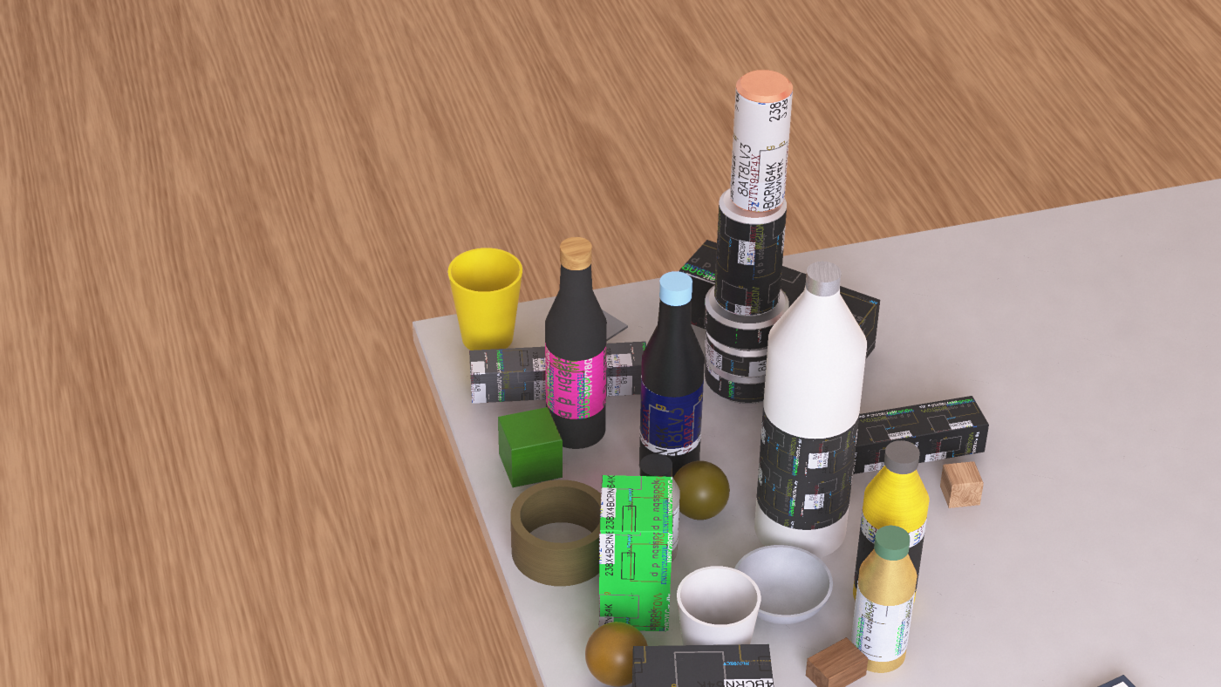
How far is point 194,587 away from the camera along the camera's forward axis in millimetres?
3303

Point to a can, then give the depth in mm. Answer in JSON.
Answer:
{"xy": [760, 140], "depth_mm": 2028}

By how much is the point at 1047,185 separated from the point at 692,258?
200.5cm

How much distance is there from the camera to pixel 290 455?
139.11 inches

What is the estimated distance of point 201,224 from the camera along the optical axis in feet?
13.180

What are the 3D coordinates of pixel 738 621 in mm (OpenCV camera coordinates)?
(114, 247, 1922)

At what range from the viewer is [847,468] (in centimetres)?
199.1

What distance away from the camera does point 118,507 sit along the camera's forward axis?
3.435 m

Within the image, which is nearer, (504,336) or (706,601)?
(706,601)

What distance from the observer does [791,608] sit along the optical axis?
1.991 m

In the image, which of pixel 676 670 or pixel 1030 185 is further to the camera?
pixel 1030 185

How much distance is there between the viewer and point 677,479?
6.764ft

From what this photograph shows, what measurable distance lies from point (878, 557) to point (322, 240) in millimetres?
2281

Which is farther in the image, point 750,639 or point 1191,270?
point 1191,270

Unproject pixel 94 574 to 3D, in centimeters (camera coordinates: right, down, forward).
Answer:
(-79.3, 35.6, 332.1)

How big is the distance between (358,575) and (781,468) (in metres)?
1.471

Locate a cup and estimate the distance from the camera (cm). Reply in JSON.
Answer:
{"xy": [718, 607], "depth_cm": 192.5}

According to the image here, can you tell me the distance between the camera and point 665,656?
1848mm

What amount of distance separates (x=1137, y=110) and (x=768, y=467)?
2.587 m
